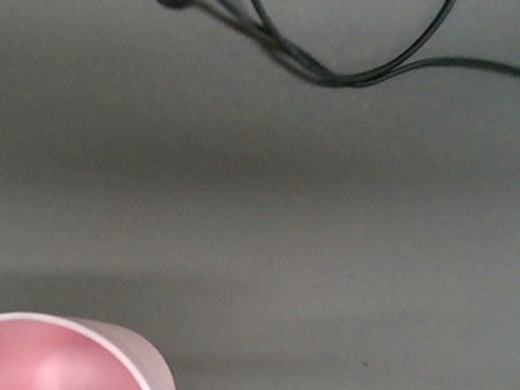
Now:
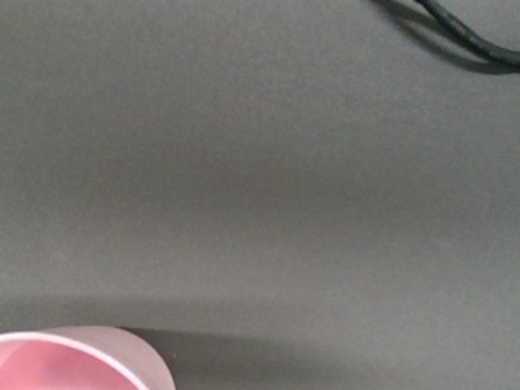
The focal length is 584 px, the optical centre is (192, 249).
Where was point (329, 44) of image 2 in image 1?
[225, 68]
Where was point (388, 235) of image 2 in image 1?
[264, 195]
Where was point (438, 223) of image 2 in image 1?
[295, 186]
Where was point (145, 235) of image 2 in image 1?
[105, 197]
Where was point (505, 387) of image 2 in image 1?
[338, 290]
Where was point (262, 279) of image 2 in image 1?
[183, 224]
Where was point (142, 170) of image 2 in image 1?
[102, 154]
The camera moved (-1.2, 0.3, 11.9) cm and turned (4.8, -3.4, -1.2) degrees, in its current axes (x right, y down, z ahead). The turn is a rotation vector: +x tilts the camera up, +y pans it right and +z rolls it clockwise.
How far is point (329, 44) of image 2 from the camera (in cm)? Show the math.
In image 1: (225, 68)
Lens distortion: small
With the camera's turn undone = (225, 68) rotated by (-4.8, 3.4, 1.2) degrees = (262, 121)
Disparity in y = 121 − 44 = 77 px
Pixels from centre = 121 − 249 = -128 px
Depth = (focal length × move down − pixels from centre × move ahead) ÷ disparity = (584 × 0.3 − (-128) × 11.9) ÷ 77 = (175.2 − (-1523.2)) ÷ 77 = 1698.4 ÷ 77 = 22.1 cm
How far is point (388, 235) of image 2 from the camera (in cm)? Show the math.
In image 1: (264, 195)
Lens distortion: small
With the camera's turn undone = (264, 195) rotated by (-4.8, 3.4, 1.2) degrees = (300, 246)
Disparity in x = 300 − 388 = -88 px
Pixels from centre = 300 − 192 = 108 px
Depth = (focal length × move right − pixels from centre × move ahead) ÷ disparity = (584 × (-1.2) − 108 × 11.9) ÷ (-88) = (-700.8 − 1285.2) ÷ (-88) = -1986 ÷ (-88) = 22.6 cm
